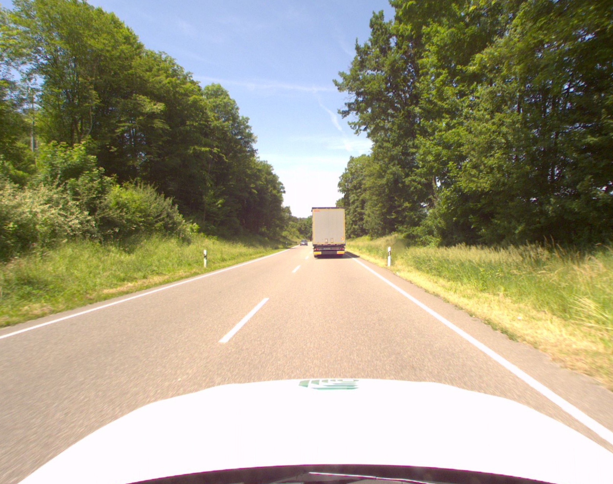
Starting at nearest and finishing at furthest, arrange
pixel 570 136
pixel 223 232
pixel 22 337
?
pixel 22 337, pixel 570 136, pixel 223 232

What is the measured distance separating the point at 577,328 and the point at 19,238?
20.1 m

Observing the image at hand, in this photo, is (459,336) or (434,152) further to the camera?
(434,152)

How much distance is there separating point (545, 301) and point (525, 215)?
19.5ft

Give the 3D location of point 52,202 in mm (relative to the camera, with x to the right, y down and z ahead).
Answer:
(-12793, -1982, 19475)

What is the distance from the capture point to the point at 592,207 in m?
10.7

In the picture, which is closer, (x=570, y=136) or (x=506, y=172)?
(x=570, y=136)

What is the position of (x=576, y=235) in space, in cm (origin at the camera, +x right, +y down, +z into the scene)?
(1015, -24, 1349)

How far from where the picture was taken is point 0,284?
1052cm

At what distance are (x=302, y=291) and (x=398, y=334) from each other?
539 cm

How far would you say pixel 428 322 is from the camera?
6.48m

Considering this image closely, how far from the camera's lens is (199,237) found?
131ft

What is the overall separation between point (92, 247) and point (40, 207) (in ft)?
9.16

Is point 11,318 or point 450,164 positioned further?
point 450,164

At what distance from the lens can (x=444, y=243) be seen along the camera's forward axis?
861 inches

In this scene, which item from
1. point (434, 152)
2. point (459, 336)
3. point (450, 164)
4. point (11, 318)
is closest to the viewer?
point (459, 336)

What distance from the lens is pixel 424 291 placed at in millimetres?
10196

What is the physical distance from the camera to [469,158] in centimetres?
1516

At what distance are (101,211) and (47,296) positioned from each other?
10548 millimetres

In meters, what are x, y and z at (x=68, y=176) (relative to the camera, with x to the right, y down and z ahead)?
(-12.78, -3.47, 20.68)

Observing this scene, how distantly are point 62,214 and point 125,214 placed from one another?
6252 millimetres

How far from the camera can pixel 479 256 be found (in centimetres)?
1161

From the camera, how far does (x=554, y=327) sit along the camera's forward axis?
5681 millimetres
